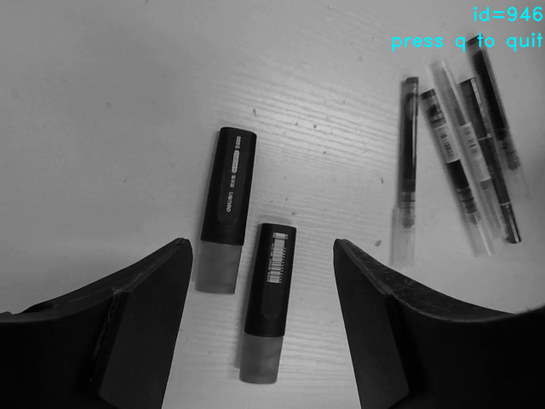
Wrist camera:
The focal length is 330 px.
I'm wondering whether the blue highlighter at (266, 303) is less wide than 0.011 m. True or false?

false

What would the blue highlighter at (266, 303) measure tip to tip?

0.105 m

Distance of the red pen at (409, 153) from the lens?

0.250 m

